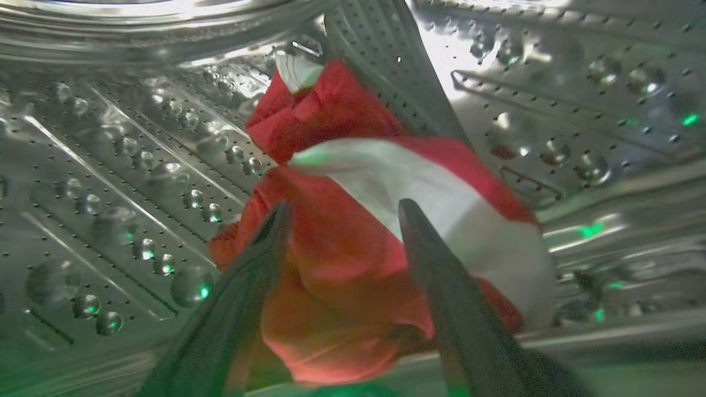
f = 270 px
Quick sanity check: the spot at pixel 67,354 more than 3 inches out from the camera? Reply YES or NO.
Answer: YES
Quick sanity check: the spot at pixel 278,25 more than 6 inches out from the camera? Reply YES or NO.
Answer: YES
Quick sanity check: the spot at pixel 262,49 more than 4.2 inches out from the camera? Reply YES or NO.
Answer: YES
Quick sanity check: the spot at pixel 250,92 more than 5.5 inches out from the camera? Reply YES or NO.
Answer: YES
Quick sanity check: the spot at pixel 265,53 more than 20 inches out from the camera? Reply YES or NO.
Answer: NO
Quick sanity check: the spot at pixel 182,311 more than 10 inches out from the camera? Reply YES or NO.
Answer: NO
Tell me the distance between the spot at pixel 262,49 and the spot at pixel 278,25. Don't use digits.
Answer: One inch
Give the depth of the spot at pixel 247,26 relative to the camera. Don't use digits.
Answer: Ten inches
